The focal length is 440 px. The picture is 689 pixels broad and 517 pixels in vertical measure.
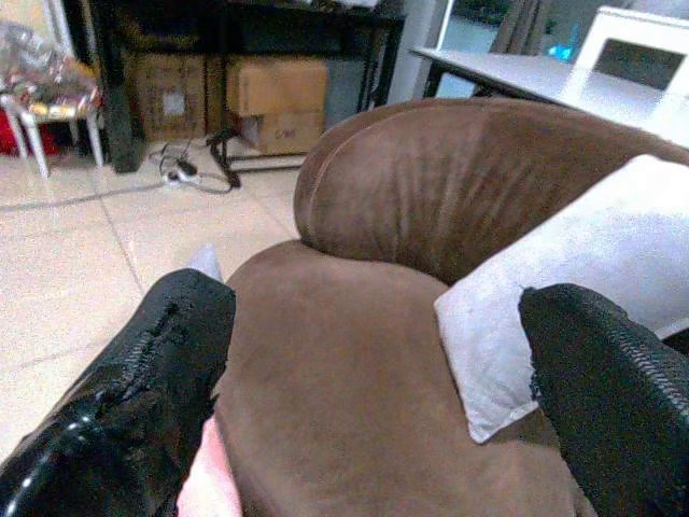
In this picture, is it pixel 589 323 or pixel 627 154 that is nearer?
pixel 589 323

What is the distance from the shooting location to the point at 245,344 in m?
0.685

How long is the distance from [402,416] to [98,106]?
171.2 centimetres

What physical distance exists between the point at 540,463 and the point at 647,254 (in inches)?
12.27

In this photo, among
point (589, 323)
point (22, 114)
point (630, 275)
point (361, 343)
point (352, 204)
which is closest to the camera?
point (589, 323)

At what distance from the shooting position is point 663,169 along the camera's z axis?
0.598m

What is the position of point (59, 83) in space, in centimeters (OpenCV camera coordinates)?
(-105.4, -63.0, 159.7)

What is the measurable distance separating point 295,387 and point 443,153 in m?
0.532

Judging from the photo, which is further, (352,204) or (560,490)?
(352,204)

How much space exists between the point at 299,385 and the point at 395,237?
41.3 centimetres

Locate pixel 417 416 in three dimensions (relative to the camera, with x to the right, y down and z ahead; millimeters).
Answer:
(94, 220, 607)

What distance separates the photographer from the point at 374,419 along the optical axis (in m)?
0.591

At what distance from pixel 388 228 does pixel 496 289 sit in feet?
1.085

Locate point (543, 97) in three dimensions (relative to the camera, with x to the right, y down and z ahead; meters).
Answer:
(0.419, -0.343, 0.949)

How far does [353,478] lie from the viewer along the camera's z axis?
528 mm

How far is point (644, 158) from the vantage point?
66.1cm

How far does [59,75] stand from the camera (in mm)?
1587

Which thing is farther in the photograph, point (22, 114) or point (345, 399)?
point (22, 114)

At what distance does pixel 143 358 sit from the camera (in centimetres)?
6.8

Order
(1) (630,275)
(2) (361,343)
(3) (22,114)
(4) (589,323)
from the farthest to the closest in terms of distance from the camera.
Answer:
(3) (22,114) → (2) (361,343) → (1) (630,275) → (4) (589,323)

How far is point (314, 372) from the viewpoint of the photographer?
640 millimetres

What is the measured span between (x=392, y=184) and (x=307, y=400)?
1.522 feet

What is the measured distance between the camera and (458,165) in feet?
2.849
